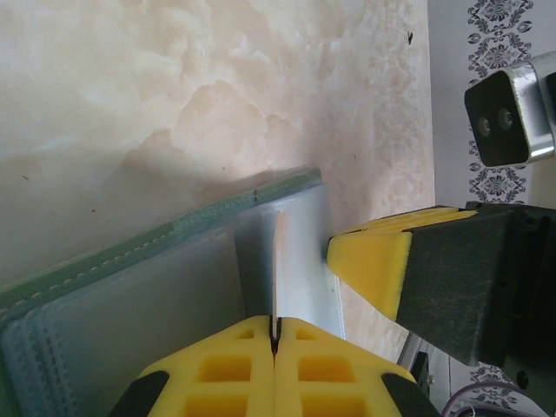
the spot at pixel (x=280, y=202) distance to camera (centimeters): 14.6
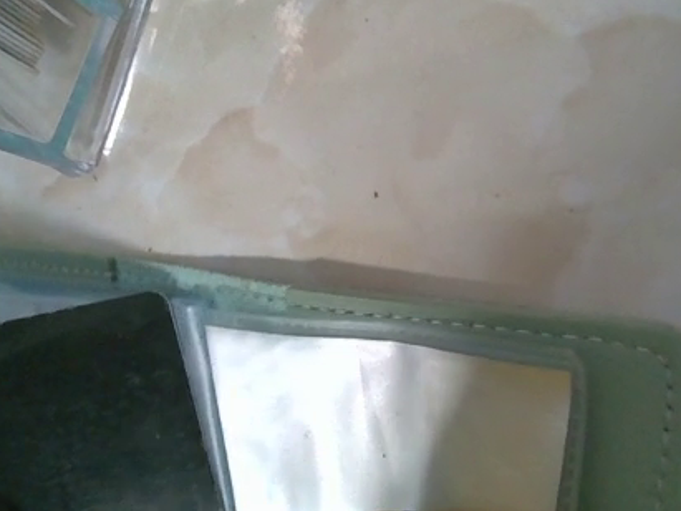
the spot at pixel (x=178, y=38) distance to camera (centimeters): 11.2
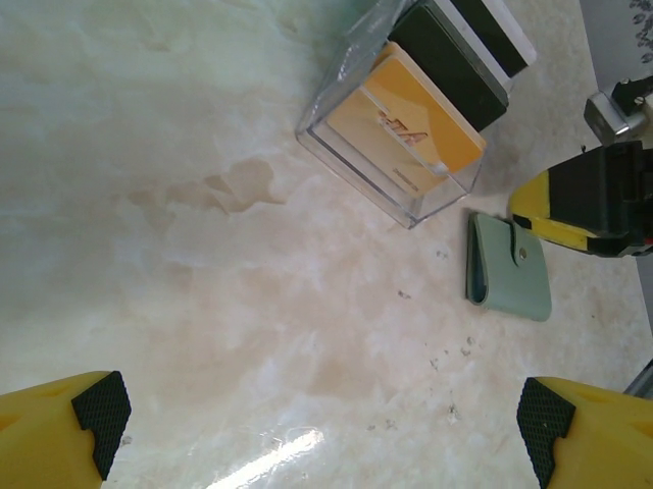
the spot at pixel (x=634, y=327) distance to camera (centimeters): 52.3
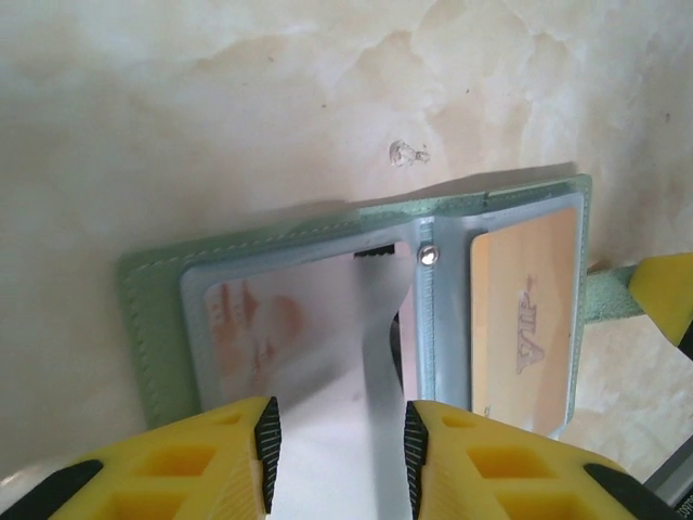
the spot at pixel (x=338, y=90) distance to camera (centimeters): 10.4
